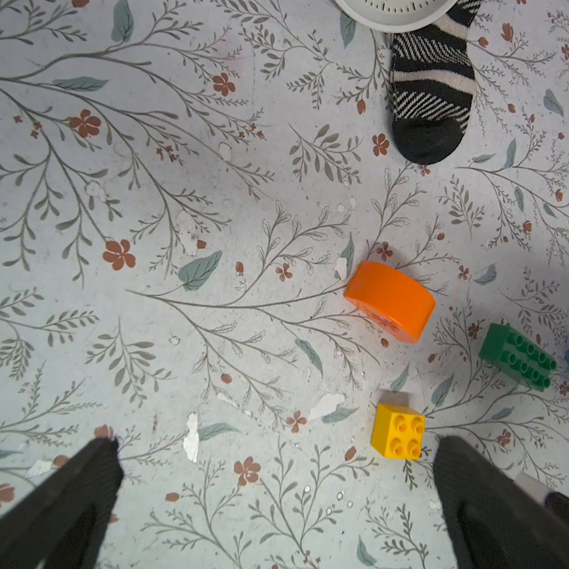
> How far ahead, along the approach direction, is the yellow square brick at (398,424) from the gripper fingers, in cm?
Approximately 11.1 cm
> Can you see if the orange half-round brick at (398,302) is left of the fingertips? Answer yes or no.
No
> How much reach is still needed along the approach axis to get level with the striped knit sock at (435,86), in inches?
Approximately 9.2 in
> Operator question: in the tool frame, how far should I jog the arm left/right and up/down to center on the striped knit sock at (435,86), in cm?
Right: 11.8 cm, up: 8.5 cm
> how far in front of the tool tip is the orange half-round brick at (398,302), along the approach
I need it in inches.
Approximately 5.3 in
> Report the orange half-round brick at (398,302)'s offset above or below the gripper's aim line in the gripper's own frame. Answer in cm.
Down: 3.9 cm
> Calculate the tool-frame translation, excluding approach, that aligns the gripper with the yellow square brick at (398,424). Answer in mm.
Right: 83 mm, down: 125 mm
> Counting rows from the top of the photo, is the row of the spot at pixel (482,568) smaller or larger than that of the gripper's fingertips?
Larger
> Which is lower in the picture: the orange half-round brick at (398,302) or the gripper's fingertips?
The gripper's fingertips
